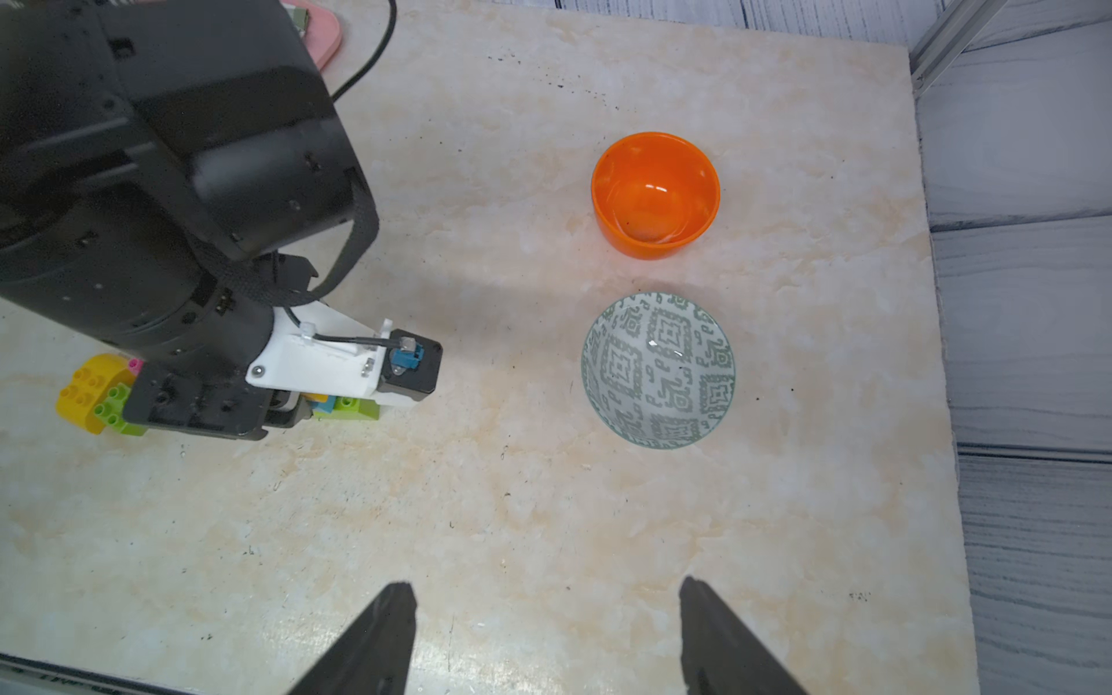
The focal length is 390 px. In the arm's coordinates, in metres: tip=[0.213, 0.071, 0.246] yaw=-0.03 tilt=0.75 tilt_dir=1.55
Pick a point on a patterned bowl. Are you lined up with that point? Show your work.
Patterned bowl: pixel (658, 355)
Where the gripper would land if lowered straight down: (554, 522)
Offset right in the picture ≈ 0.087 m
Offset up in the picture ≈ 0.126 m
Picture right, in the arm's axes = (cos(yaw), sin(yaw)) = (cos(-0.03), sin(-0.03)) = (1.000, -0.030)
Picture up, in the arm's axes = (-sin(yaw), cos(yaw)) = (0.030, 1.000)
Move = offset right · picture right + offset up · picture up = 0.087 · (1.000, -0.030) + 0.126 · (0.030, 1.000) = (0.091, 0.123) m
Goal = tip + move = (0.213, 0.071) + (0.091, 0.123) = (0.304, 0.194) m
Length of the move = √(0.091² + 0.123²) = 0.153 m
Lined up (within 0.02 m)? 0.153 ≥ 0.02, so no
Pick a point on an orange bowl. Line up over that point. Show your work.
Orange bowl: pixel (654, 182)
Where the gripper would land if lowered straight down: (554, 522)
Offset right in the picture ≈ 0.093 m
Offset up in the picture ≈ 0.279 m
Picture right, in the arm's axes = (cos(yaw), sin(yaw)) = (cos(-0.03), sin(-0.03)) = (1.000, -0.030)
Picture up, in the arm's axes = (-sin(yaw), cos(yaw)) = (0.030, 1.000)
Move = offset right · picture right + offset up · picture up = 0.093 · (1.000, -0.030) + 0.279 · (0.030, 1.000) = (0.101, 0.276) m
Goal = tip + move = (0.213, 0.071) + (0.101, 0.276) = (0.314, 0.347) m
Length of the move = √(0.101² + 0.276²) = 0.294 m
Lined up before the move (within 0.02 m)? 0.294 ≥ 0.02, so no
